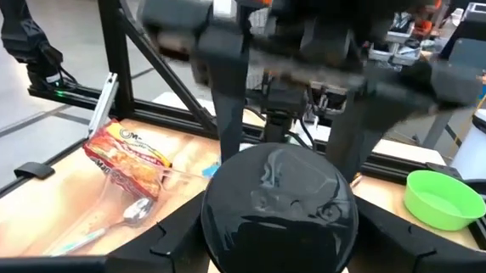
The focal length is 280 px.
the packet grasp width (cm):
8.6
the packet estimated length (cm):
12.6
